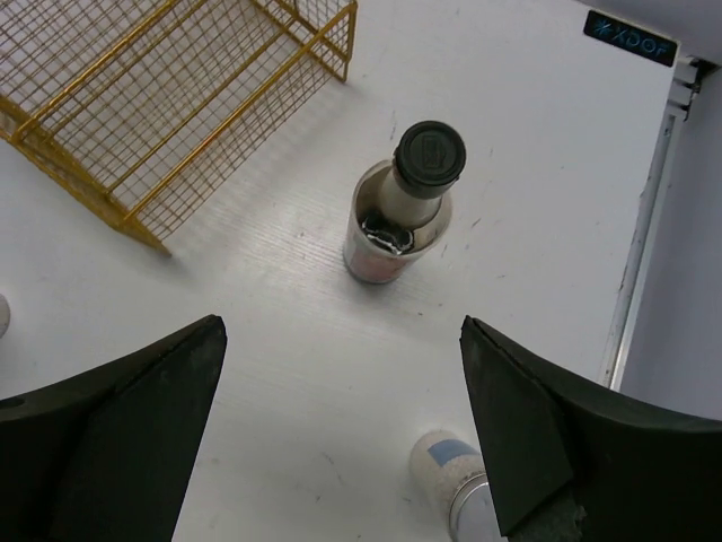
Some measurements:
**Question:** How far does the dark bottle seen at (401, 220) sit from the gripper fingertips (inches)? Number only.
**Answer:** 4.4

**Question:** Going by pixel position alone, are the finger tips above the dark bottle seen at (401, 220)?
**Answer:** no

